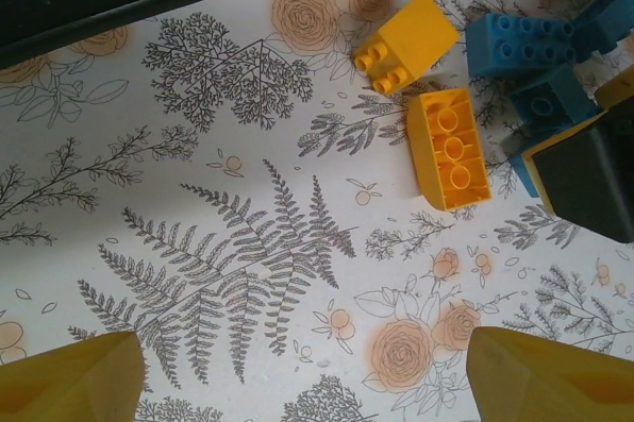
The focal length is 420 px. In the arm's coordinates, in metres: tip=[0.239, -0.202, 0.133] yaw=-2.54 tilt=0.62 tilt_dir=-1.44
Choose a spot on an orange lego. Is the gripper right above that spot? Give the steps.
Orange lego: pixel (440, 121)
Spot straight below the gripper: (229, 287)
Error right in the image ≈ 0.115 m
Error up in the image ≈ 0.087 m
Image right, in the arm's axes = (cos(yaw), sin(yaw)) = (cos(-2.54), sin(-2.54)) = (-0.824, -0.566)
Image up, in the arm's axes = (-sin(yaw), cos(yaw)) = (0.566, -0.824)
Move = error right × image right + error up × image up = 0.115 × (-0.824, -0.566) + 0.087 × (0.566, -0.824) = (-0.046, -0.137) m
Target = tip + move = (0.239, -0.202) + (-0.046, -0.137) = (0.193, -0.339) m
Length of the move = √((-0.046)² + (-0.137)²) = 0.145 m
Lined up (within 0.02 m)? 0.145 ≥ 0.02, so no
